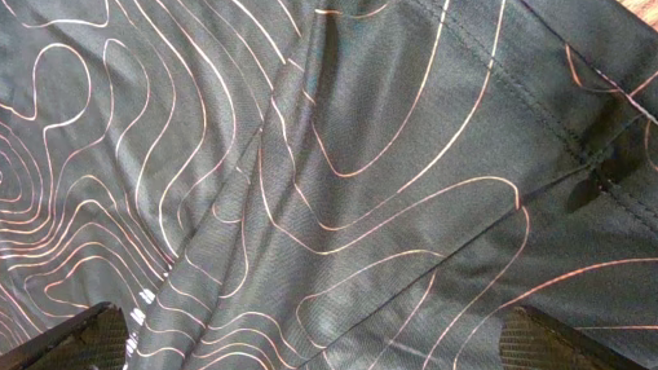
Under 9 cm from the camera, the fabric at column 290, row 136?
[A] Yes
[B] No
[B]

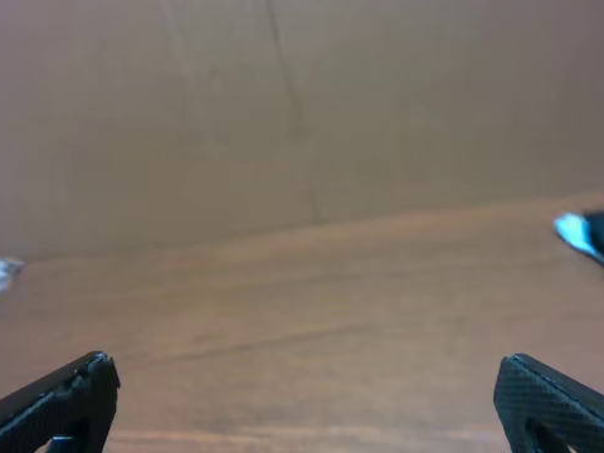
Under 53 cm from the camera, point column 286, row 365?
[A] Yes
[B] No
[A]

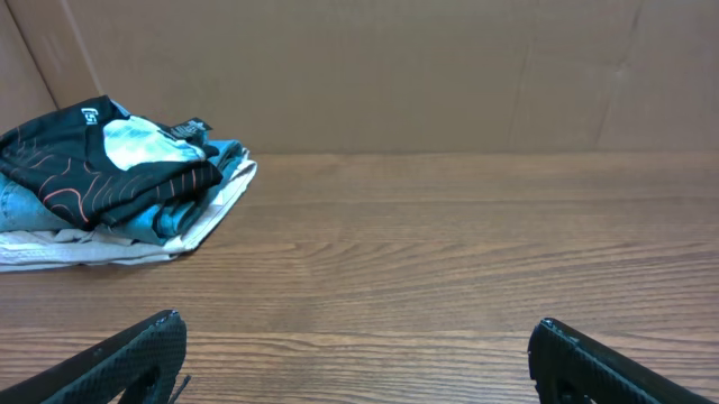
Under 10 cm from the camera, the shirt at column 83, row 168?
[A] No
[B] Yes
[A]

